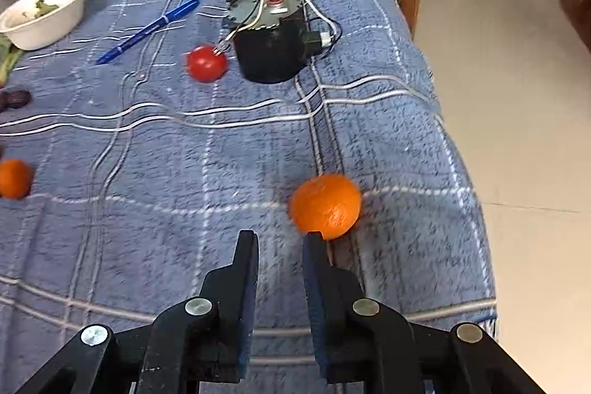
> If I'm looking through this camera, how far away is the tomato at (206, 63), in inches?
I'd say 10.3 inches.
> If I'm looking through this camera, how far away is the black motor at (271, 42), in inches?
I'd say 9.2 inches.
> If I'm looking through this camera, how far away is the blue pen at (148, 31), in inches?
I'd say 13.4 inches.
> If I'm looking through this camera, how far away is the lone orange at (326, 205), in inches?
I'd say 6.4 inches.
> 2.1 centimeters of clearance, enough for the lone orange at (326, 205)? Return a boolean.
false
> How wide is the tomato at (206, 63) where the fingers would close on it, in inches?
Just about 1.4 inches.
